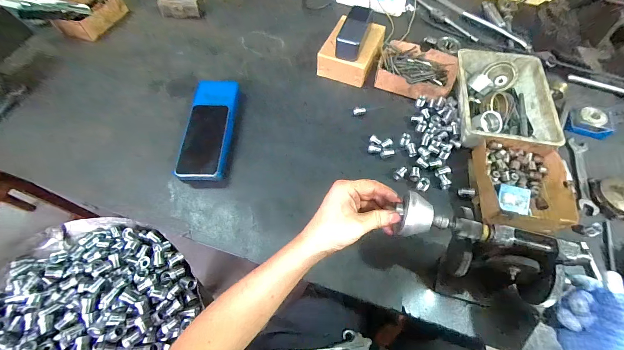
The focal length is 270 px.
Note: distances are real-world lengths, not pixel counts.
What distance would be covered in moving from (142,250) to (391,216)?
43.5 centimetres

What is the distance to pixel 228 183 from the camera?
517 millimetres

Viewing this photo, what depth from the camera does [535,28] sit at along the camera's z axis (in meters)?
0.813

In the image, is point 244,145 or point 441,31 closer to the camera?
point 244,145

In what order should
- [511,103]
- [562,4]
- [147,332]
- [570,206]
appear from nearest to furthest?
[147,332], [570,206], [511,103], [562,4]

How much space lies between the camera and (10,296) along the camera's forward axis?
427 millimetres

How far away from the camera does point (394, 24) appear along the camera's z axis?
79.5 cm

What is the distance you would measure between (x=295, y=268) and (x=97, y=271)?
353 millimetres

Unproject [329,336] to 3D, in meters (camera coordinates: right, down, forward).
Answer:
(0.033, 0.310, 0.520)

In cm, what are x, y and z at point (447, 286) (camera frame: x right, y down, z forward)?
(21.6, 17.9, 43.4)

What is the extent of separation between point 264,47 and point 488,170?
24.28 inches

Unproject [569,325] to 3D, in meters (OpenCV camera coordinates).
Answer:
(0.329, 0.192, 0.348)

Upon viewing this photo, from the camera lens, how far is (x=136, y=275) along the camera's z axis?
1.462 ft

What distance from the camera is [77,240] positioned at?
493 mm

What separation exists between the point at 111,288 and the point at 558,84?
3.218ft

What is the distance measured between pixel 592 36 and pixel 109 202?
1.206m

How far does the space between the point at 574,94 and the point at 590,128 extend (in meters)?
0.115

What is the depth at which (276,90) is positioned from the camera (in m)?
0.656

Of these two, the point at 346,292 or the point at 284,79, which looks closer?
the point at 346,292

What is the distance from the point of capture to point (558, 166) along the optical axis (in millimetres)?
499

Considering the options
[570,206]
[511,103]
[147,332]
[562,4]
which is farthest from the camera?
[562,4]

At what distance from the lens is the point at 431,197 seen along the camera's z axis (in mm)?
525

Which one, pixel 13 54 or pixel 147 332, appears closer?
pixel 147 332
